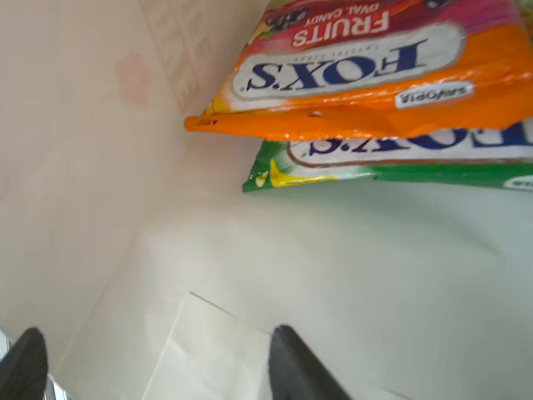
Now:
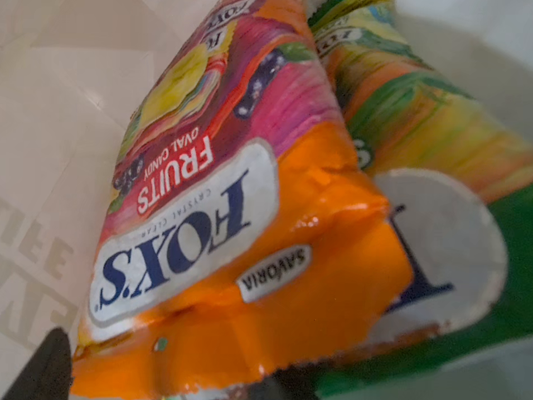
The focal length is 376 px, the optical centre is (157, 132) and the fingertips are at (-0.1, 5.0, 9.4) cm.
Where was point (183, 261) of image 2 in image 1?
[341, 79]
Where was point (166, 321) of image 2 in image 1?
[317, 106]
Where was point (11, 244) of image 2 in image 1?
[184, 18]
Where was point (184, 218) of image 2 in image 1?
[344, 57]
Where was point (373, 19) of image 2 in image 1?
out of view
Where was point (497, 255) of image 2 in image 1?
out of view
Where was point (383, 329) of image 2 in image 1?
[483, 152]
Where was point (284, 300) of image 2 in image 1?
[435, 111]
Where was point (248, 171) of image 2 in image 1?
[427, 40]
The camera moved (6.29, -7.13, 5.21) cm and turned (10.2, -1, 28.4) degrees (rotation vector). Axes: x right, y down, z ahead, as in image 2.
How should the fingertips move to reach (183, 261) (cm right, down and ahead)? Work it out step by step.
Same point in image 1: (341, 79)
Lens distortion: small
With the camera's turn undone = (341, 79) rotated by (-10.2, 1, -28.4) degrees = (313, 63)
Parallax in y = 63 - 261 = -198 px
Pixels from centre = 63 - 132 = -69 px
Depth = (focal length · move down - pixels from centre · move ahead) / parallax = (376 · (-7.13) - (-69) · 5.21) / (-198) = (-2680.88 - (-359.49)) / (-198) = -2321.39 / (-198) = 11.7 cm
Right of the camera ≈ 0.8 cm
Down from the camera ≈ 3.8 cm
Offset = (right, down, depth) - fingertips = (0.8, 3.8, 11.7) - (-0.1, 5.0, 9.4) = (0.9, -1.2, 2.3) cm
If I closed now, would that point be between the fingertips? no
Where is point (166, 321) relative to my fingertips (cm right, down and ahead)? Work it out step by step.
Same point in image 1: (317, 106)
Lens distortion: small
With the camera's turn undone = (317, 106) rotated by (-10.2, 1, -28.4) degrees = (307, 96)
Parallax in y = 96 - 321 = -225 px
Pixels from centre = 96 - 132 = -36 px
Depth = (focal length · move down - pixels from centre · move ahead) / parallax = (376 · (-7.13) - (-36) · 5.21) / (-225) = (-2680.88 - (-187.56)) / (-225) = -2493.32 / (-225) = 11.1 cm
Right of the camera ≈ 0.3 cm
Down from the camera ≈ 5.2 cm
Offset = (right, down, depth) - fingertips = (0.3, 5.2, 11.1) - (-0.1, 5.0, 9.4) = (0.4, 0.2, 1.7) cm
If I closed now, would that point be between the fingertips? maybe
